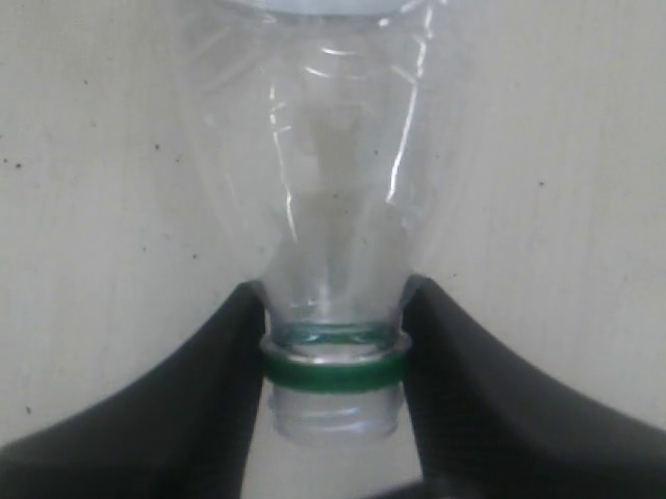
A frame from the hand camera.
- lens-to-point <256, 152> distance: 14.6 cm.
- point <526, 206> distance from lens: 14.0 cm.
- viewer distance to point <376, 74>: 14.2 cm.
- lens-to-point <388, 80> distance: 14.2 cm.
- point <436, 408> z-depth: 9.9 cm.
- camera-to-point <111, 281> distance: 14.8 cm.
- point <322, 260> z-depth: 13.7 cm.
